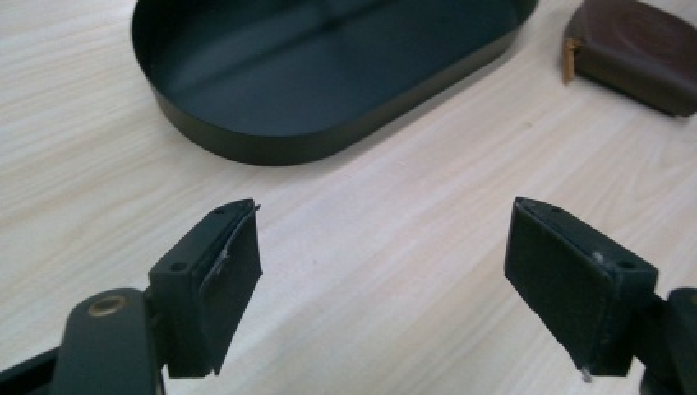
Camera distance of the point at (413, 152)? Measure in centimetres. Return JSON.
Answer:
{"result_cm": 21.7}
what is distance of the point at (594, 321) to the camera
Measure in centimetres. Return JSON.
Answer:
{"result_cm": 6.9}
Check if the point at (369, 58) is closer to camera than the point at (324, 376). Return JSON.
Answer:
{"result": false}
Does the point at (674, 211) appear closer to the camera than the point at (265, 199) in this picture? Return JSON.
Answer:
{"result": false}
